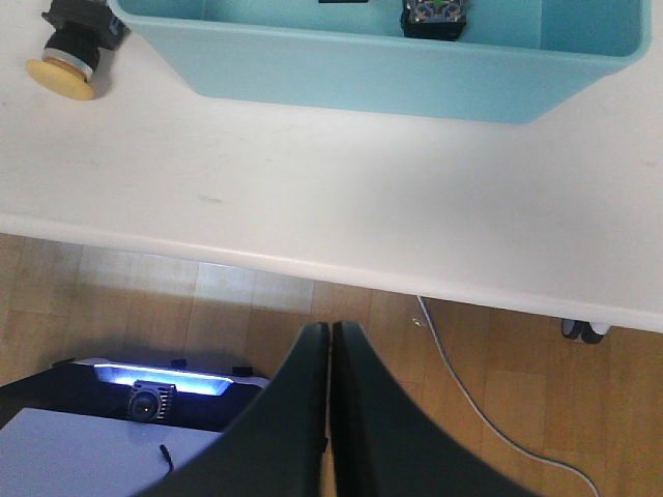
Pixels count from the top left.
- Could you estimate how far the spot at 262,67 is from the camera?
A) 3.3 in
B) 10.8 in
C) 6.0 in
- B
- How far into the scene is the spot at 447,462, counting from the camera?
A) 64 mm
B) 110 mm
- A
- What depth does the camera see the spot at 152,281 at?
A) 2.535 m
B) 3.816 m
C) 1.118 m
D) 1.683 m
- C
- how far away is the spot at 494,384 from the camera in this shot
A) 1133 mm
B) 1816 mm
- A
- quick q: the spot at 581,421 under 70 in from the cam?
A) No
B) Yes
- B
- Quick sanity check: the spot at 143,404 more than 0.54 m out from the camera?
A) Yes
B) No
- A
